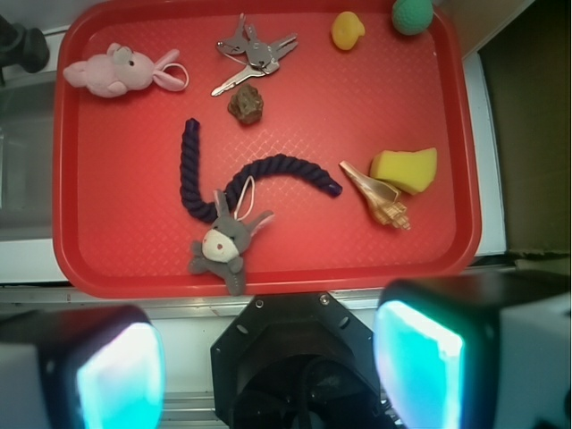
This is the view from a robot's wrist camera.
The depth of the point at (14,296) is twelve inches.
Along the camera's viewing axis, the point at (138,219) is twelve inches out.
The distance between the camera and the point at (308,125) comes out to twelve inches.
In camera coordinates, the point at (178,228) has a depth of twelve inches.
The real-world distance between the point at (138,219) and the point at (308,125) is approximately eight inches.
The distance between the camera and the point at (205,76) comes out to twelve inches.
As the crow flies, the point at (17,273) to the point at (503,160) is twenty-two inches.
